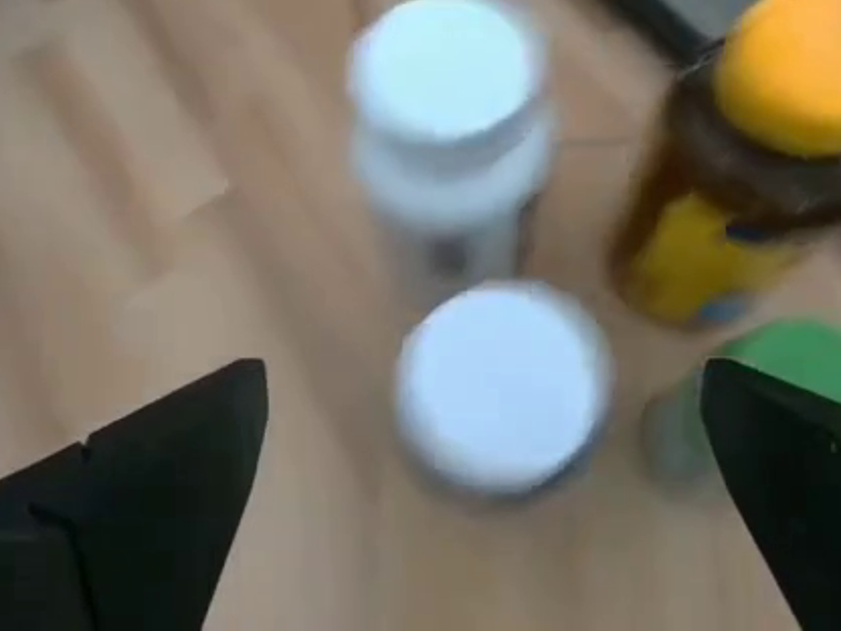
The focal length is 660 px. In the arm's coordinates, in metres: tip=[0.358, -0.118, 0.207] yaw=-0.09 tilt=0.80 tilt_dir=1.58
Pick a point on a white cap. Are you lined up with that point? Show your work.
White cap: at (504, 361)
Spot straight below the gripper: (496, 437)
Error right in the picture ≈ 0.003 m
Error up in the picture ≈ 0.018 m
Picture right, in the arm's axes = (cos(yaw), sin(yaw)) = (cos(-0.09), sin(-0.09)) = (0.996, -0.090)
Picture up, in the arm's axes = (-sin(yaw), cos(yaw)) = (0.090, 0.996)
Move = error right · picture right + error up · picture up = 0.003 · (0.996, -0.090) + 0.018 · (0.090, 0.996) = (0.005, 0.018) m
Goal = tip + move = (0.358, -0.118) + (0.005, 0.018) = (0.363, -0.100) m
Length of the move = √(0.005² + 0.018²) = 0.019 m
Lined up (within 0.02 m)? 0.019 < 0.02, so yes
